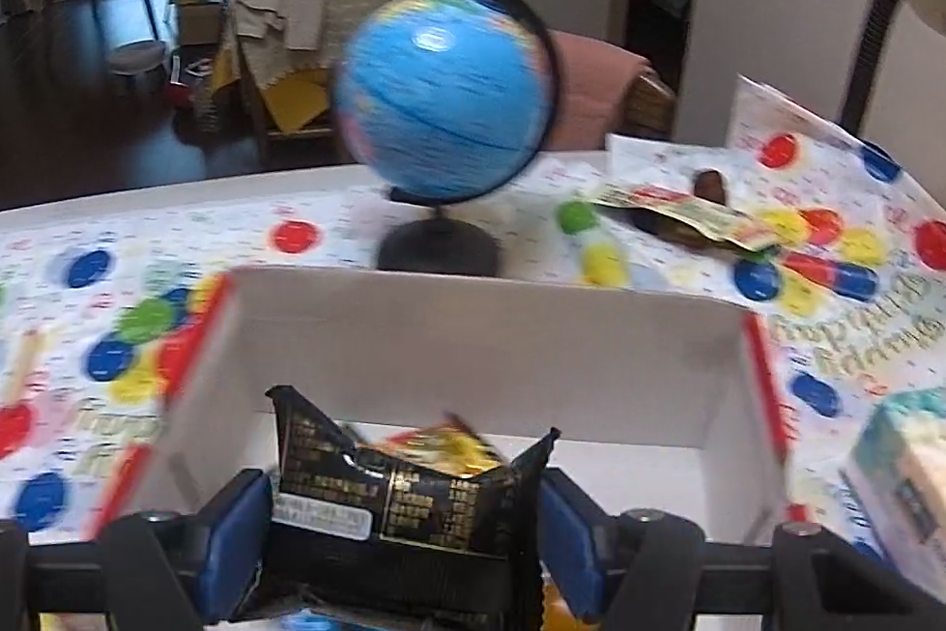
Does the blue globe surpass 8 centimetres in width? yes
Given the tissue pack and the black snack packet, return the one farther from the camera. the tissue pack
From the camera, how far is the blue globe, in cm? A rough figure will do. 41 centimetres
